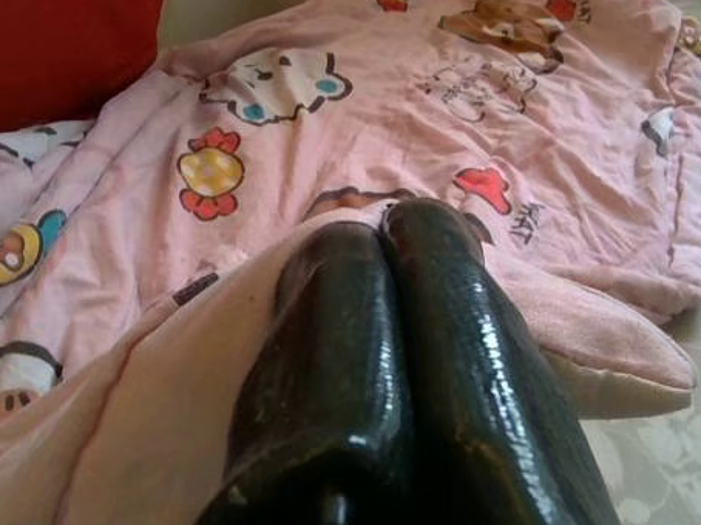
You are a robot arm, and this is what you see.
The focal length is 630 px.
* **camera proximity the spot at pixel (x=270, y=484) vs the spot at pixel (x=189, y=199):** The spot at pixel (x=270, y=484).
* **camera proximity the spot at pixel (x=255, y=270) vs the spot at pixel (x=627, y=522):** The spot at pixel (x=255, y=270).
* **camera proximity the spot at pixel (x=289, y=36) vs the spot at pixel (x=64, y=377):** The spot at pixel (x=64, y=377).
